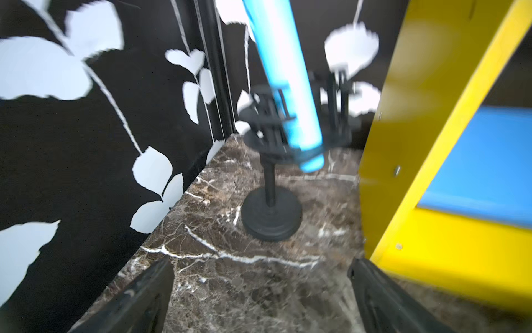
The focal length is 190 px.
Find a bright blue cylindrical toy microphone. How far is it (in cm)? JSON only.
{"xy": [288, 86], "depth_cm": 15.6}
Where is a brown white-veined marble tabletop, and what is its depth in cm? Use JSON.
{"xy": [219, 259], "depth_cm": 28.0}
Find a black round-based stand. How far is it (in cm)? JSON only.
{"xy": [271, 216], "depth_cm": 31.0}
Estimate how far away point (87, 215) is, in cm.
26.7
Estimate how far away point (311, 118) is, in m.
0.160
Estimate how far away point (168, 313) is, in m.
0.234
